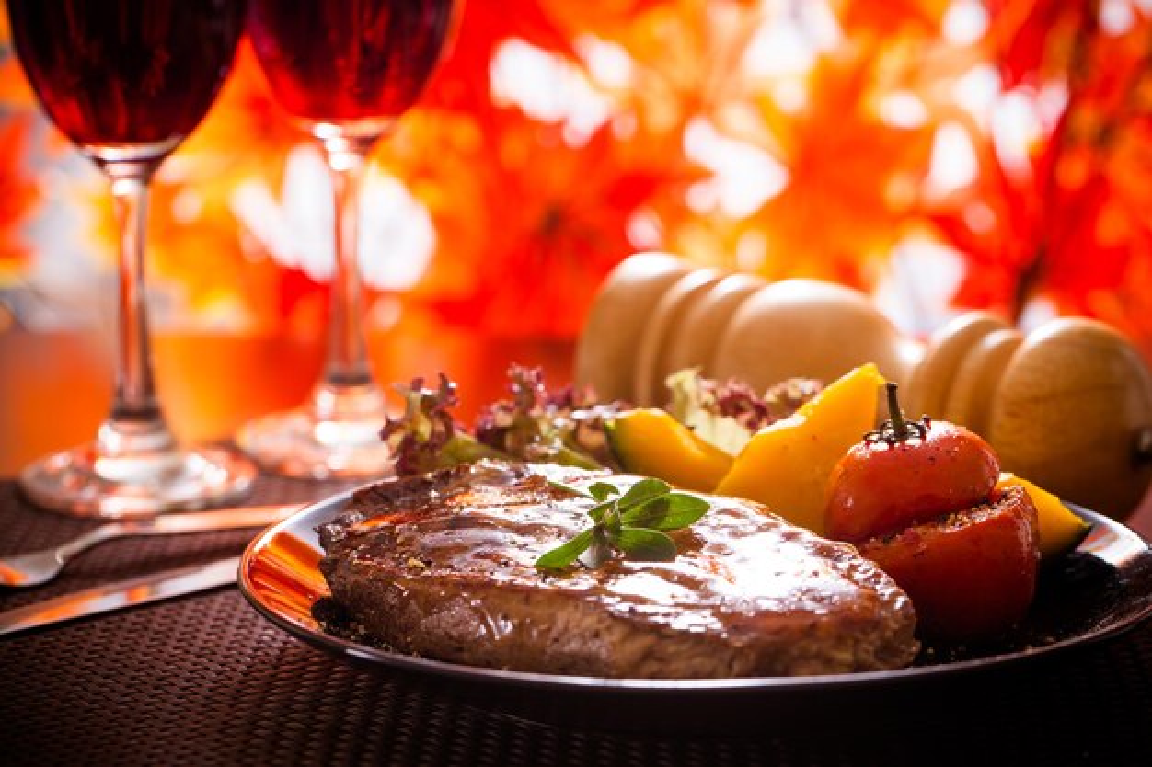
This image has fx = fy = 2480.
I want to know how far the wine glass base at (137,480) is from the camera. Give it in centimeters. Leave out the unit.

84.5

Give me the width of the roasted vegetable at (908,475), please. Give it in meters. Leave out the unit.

0.045

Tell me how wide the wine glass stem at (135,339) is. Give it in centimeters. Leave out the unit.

0.9

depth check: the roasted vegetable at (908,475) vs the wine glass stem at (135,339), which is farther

wine glass stem

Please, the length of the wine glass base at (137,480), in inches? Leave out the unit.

3.1

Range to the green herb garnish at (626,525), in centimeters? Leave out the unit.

59.2

